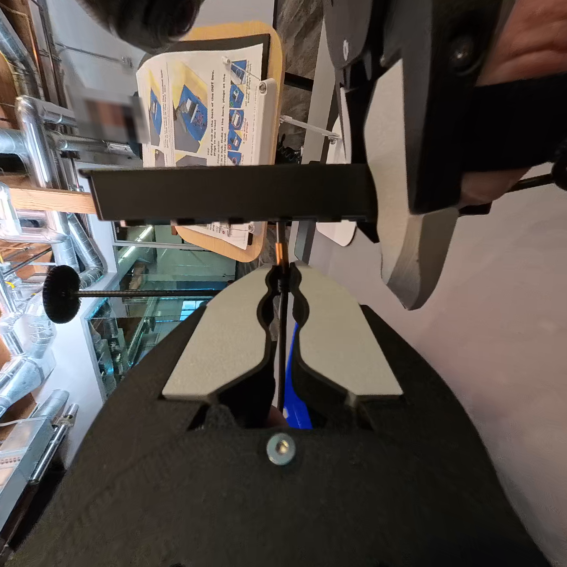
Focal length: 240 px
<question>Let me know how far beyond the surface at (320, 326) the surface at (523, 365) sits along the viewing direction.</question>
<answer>The gap is 10.8 centimetres.</answer>
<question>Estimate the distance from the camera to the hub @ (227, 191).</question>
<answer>9.6 centimetres from the camera.</answer>
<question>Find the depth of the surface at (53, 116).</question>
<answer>244.1 centimetres or so.</answer>
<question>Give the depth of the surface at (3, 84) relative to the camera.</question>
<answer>Looks like 255.7 centimetres.</answer>
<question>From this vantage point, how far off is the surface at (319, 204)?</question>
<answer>About 9.9 centimetres from the camera.</answer>
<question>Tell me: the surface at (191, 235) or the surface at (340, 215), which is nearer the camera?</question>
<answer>That's the surface at (340, 215).</answer>
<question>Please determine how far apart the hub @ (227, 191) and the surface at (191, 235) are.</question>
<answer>Close to 45.2 centimetres.</answer>
